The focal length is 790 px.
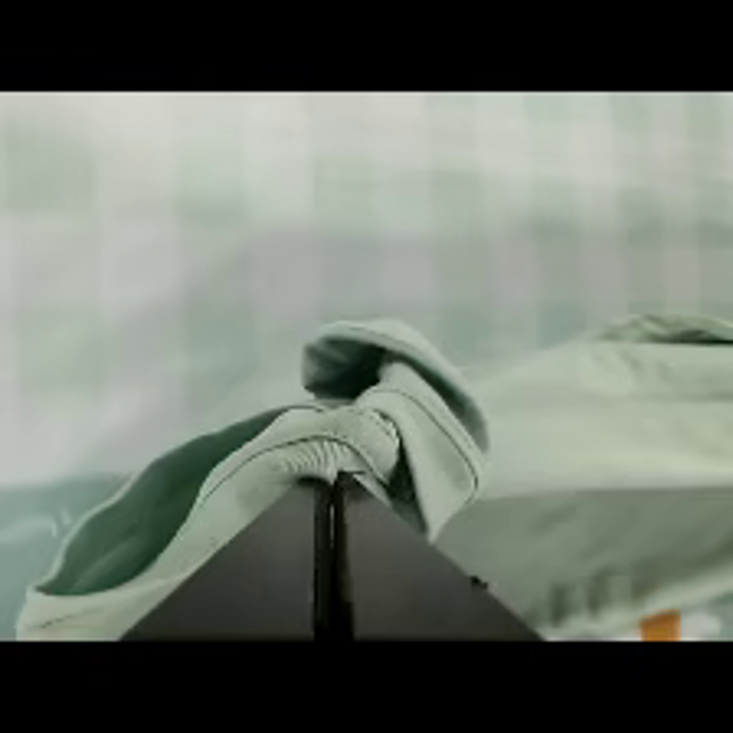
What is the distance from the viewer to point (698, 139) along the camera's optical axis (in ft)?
1.873

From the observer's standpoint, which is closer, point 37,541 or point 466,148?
point 37,541

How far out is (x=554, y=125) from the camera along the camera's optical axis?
50.9 cm

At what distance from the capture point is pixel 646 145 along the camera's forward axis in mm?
545

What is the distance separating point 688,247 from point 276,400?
13.24 inches

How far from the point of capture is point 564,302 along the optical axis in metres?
0.500

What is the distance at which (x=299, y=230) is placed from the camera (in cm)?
41.9

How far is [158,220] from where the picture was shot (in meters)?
0.385

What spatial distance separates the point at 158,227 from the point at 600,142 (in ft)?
1.017

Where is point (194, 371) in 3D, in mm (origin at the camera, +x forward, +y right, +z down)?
(386, -72, -4)

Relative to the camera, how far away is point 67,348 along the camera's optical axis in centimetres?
35.9

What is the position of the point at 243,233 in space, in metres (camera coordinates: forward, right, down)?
(0.404, -0.050, -0.075)

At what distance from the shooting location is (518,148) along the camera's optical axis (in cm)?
49.4

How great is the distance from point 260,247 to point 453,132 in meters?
0.149

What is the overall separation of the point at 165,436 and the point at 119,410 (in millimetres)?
25

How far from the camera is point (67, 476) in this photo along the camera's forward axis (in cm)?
35.5

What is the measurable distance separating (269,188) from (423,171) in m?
0.099

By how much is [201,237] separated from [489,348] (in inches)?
7.21

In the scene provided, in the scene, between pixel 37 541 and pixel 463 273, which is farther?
pixel 463 273

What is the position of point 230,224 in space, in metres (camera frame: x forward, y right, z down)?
(0.402, -0.057, -0.079)

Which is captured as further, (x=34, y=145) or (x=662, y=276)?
(x=662, y=276)
